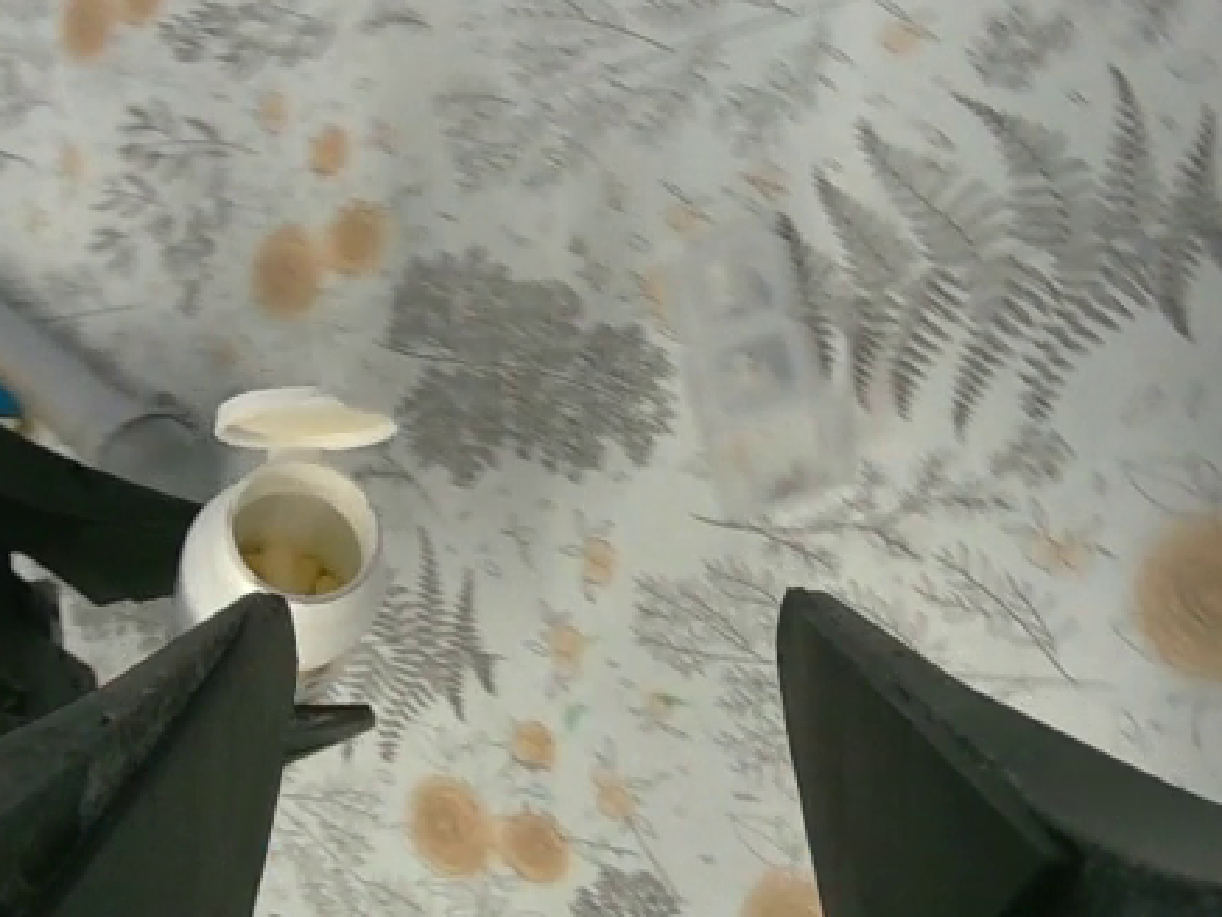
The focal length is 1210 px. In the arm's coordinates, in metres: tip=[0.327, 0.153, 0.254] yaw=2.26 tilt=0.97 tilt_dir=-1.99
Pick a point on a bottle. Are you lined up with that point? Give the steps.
Bottle: pixel (286, 535)
Spot straight below the gripper: (1011, 499)
Offset right in the image ≈ -0.126 m
Offset up in the image ≈ -0.001 m
Image right, in the arm's axes = (cos(yaw), sin(yaw)) = (cos(2.26), sin(2.26)) = (-0.636, 0.772)
Image up, in the arm's axes = (-sin(yaw), cos(yaw)) = (-0.772, -0.636)
Move = offset right × image right + offset up × image up = -0.126 × (-0.636, 0.772) + (-0.001) × (-0.772, -0.636) = (0.081, -0.097) m
Goal = tip + move = (0.327, 0.153) + (0.081, -0.097) = (0.408, 0.056) m
Distance to move = √(0.081² + (-0.097)²) = 0.126 m
Lined up (within 0.02 m)? 0.126 ≥ 0.02, so no
